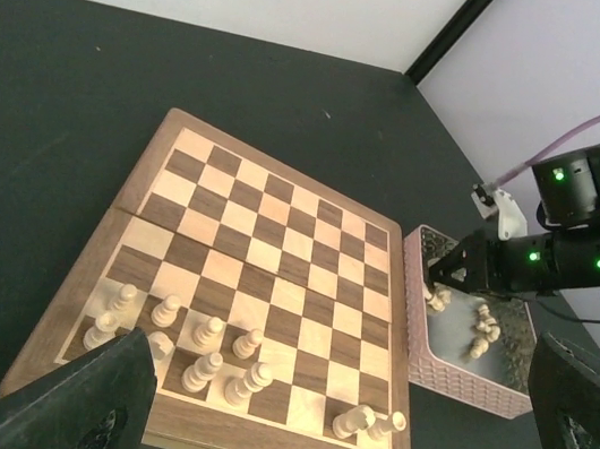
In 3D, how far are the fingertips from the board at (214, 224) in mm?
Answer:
Something like 305 millimetres.
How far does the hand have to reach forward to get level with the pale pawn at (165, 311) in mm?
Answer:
Close to 164 millimetres.
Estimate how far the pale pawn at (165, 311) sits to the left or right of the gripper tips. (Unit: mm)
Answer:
I'd say 120 millimetres left.
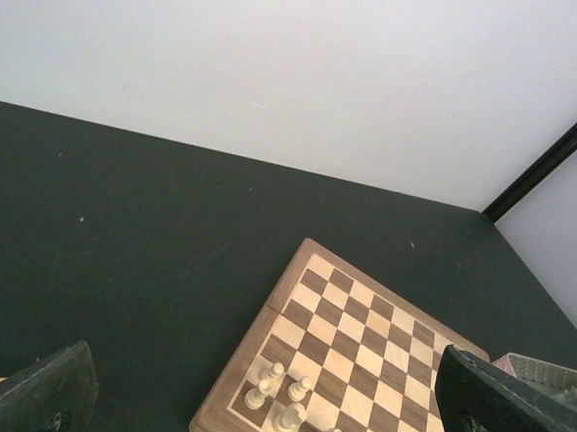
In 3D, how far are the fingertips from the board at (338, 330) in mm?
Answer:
Something like 343 millimetres.
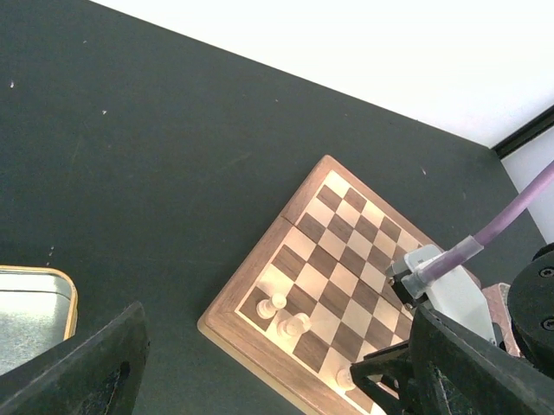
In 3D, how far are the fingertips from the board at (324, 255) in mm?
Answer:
Something like 278 millimetres.
